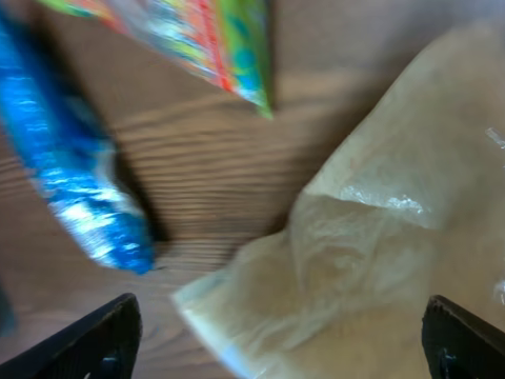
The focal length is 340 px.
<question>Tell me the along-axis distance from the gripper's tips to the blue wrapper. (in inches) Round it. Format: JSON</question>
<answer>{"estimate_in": 5}</answer>
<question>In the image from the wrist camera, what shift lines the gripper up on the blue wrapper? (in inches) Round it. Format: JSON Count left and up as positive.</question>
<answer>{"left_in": 5, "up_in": 0}</answer>
